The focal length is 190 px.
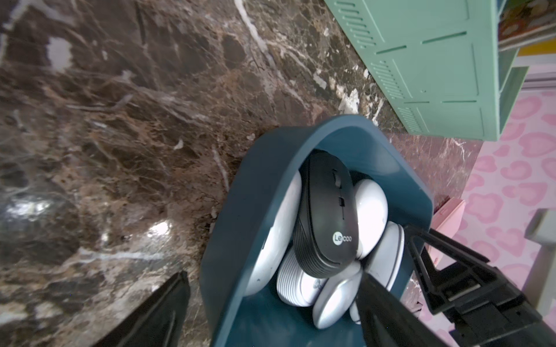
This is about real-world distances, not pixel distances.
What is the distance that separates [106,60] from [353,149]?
153 mm

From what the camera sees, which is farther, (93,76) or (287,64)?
(287,64)

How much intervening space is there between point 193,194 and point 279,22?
0.124m

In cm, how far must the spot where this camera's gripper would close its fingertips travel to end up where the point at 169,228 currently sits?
7.4

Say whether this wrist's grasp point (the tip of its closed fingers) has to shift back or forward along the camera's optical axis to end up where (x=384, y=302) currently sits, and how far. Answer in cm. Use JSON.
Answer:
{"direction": "back", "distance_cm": 1.9}

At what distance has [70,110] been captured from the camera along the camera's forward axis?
0.290 ft

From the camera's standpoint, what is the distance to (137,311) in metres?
0.067

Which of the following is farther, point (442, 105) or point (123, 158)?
point (442, 105)

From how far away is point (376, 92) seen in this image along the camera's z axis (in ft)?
0.706

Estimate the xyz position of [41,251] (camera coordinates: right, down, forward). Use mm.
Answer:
(-111, 36, 94)

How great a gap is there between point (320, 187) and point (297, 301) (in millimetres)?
98

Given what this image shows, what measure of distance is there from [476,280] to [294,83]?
0.230m

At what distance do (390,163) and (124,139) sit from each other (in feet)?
0.582

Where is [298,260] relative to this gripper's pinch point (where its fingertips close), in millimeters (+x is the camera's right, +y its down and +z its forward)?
(20, 12, 51)

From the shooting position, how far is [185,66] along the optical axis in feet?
0.358

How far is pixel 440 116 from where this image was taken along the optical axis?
0.710ft

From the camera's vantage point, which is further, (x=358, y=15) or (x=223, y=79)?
(x=358, y=15)

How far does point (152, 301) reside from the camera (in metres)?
0.072

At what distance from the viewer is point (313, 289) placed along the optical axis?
172 millimetres

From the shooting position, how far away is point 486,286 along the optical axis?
6.59 inches

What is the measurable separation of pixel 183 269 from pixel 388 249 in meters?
0.194

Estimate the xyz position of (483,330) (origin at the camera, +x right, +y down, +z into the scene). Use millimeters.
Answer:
(179, 124, 163)

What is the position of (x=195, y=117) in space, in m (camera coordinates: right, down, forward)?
(-0.046, -0.031, 0.118)

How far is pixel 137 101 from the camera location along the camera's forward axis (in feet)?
0.332

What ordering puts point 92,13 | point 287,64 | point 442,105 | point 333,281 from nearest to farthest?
point 92,13 < point 287,64 < point 333,281 < point 442,105

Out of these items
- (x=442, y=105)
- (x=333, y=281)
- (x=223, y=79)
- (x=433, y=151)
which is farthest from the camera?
(x=433, y=151)

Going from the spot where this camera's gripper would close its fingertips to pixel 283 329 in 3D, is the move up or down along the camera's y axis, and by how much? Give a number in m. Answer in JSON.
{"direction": "down", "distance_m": 0.073}
